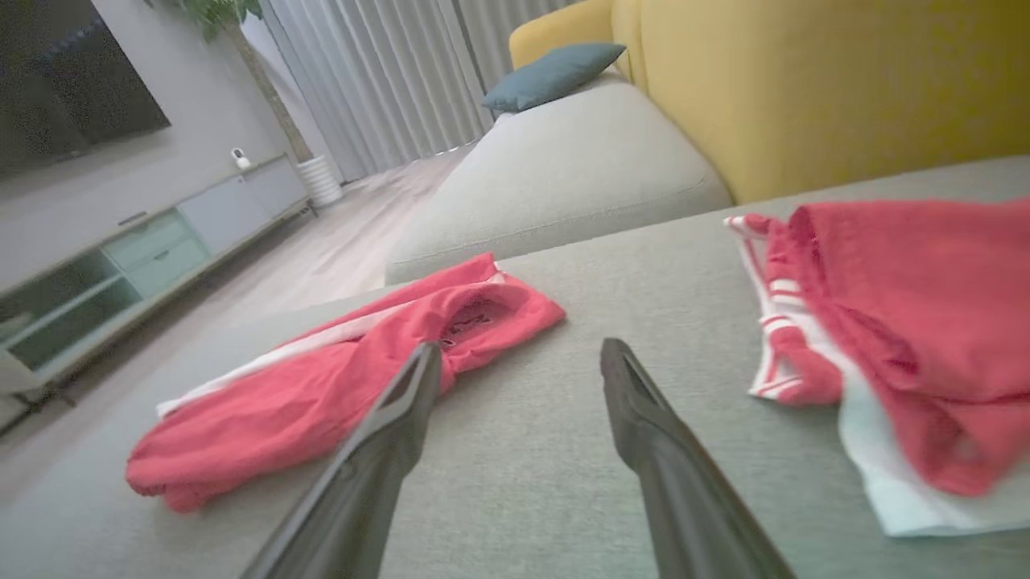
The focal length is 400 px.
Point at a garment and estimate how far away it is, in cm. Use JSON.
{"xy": [322, 386], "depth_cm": 23.3}
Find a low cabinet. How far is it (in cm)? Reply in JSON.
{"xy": [160, 240], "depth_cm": 193.3}
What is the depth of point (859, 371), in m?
0.153
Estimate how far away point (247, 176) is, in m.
2.457
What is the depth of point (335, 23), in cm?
319.1
